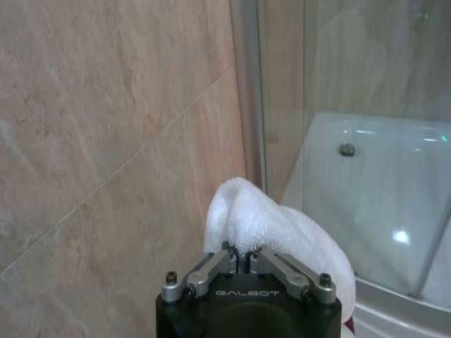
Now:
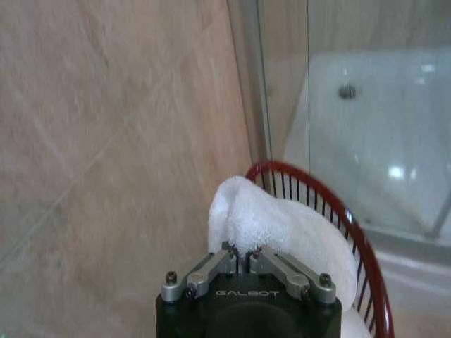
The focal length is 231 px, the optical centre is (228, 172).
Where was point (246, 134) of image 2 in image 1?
[246, 175]
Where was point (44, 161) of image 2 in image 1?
[81, 167]
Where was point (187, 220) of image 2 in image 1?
[185, 241]
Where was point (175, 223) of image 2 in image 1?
[174, 240]
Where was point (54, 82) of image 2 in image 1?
[96, 111]
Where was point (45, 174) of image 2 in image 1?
[80, 176]
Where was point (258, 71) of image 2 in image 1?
[259, 122]
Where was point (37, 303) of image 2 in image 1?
[59, 276]
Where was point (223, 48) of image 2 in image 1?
[229, 99]
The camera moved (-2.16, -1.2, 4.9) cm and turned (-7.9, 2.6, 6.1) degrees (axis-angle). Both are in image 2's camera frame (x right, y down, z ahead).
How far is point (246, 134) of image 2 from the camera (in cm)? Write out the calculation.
Same point in image 1: (246, 175)
Lens distortion: small, but non-square pixels can throw off triangulation
Depth by eye: about 45.3 cm
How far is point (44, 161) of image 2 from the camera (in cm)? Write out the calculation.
Same point in image 1: (81, 167)
Lens distortion: small
Corrected for the turn = (81, 167) rotated by (7.9, -2.6, -6.1) degrees = (63, 151)
Shift in x = 63 - 44 = 19 px
Pixels from centre = 63 - 228 = -165 px
Depth = (focal length * move right - pixels from centre * move ahead) / shift = (231 * (-2.16) - (-165) * 4.9) / 19 = (-498.96 - (-808.5)) / 19 = 309.54 / 19 = 16.3 cm
